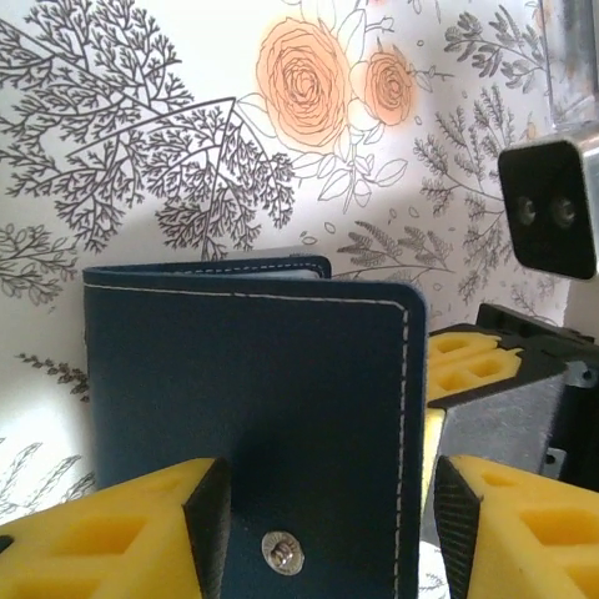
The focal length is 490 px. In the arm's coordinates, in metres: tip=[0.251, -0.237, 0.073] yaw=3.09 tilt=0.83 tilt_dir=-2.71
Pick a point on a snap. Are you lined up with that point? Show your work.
Snap: pixel (282, 554)
Where the gripper would land if it went straight down: (333, 478)
Gap right in the image ≈ -0.006 m
Gap up in the image ≈ -0.016 m
Image right, in the arm's axes = (cos(yaw), sin(yaw)) = (cos(3.09), sin(3.09)) = (-0.999, 0.052)
Image up, in the arm's axes = (-sin(yaw), cos(yaw)) = (-0.052, -0.999)
Move = gap right × image right + gap up × image up = -0.006 × (-0.999, 0.052) + (-0.016) × (-0.052, -0.999) = (0.007, 0.016) m
Target = tip + move = (0.251, -0.237) + (0.007, 0.016) = (0.258, -0.221) m
Distance to move = √(0.007² + 0.016²) = 0.017 m
Lined up (within 0.02 m)? 0.017 < 0.02, so yes
